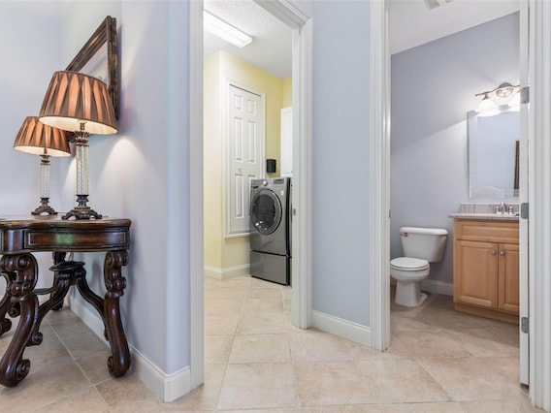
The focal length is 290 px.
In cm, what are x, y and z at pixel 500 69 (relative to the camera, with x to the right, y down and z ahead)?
(201, -123, 261)

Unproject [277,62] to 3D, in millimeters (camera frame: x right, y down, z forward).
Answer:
(31, -1819, 3684)

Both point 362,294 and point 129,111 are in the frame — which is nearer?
point 129,111

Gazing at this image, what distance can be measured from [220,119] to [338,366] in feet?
9.25

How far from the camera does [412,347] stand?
5.88ft

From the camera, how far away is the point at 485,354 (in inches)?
67.5

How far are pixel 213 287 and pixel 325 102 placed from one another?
220 centimetres

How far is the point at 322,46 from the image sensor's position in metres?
2.06

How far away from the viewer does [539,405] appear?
125cm

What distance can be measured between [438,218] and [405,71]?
163cm

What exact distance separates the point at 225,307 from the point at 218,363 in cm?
91

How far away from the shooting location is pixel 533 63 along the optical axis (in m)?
1.27

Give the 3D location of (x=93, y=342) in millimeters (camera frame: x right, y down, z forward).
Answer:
(-1159, 869, 1857)

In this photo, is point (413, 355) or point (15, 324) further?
point (15, 324)

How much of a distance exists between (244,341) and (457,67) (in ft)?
10.2

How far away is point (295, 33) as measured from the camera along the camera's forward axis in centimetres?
213

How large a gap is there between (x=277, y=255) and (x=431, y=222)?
164cm

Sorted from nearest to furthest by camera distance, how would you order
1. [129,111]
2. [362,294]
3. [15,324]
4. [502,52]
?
[129,111] → [362,294] → [15,324] → [502,52]

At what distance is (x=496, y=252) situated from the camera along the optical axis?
2205 mm

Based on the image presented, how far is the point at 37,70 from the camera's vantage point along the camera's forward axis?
259 centimetres

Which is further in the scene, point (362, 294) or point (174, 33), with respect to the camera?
point (362, 294)

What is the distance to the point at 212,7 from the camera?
260 cm

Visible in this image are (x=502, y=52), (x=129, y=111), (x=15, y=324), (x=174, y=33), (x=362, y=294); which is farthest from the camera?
(x=502, y=52)
